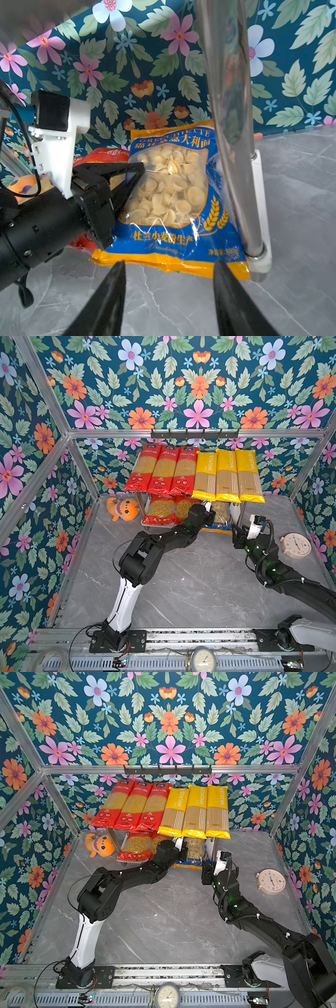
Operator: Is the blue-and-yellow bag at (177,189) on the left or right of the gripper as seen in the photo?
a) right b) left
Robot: a)
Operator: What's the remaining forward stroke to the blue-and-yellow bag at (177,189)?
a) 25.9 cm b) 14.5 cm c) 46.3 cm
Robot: b)
